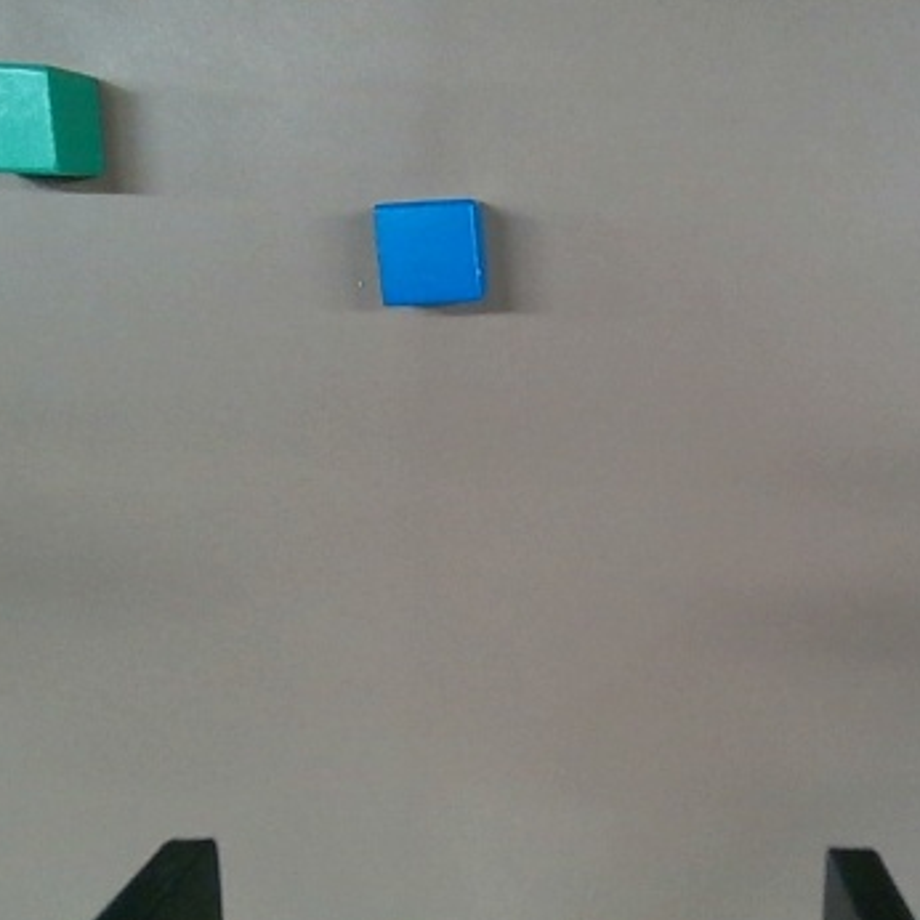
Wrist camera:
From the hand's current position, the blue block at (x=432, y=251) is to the left.
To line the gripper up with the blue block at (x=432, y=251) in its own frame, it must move 14.0 cm up.
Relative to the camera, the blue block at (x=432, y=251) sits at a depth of 51.4 cm.
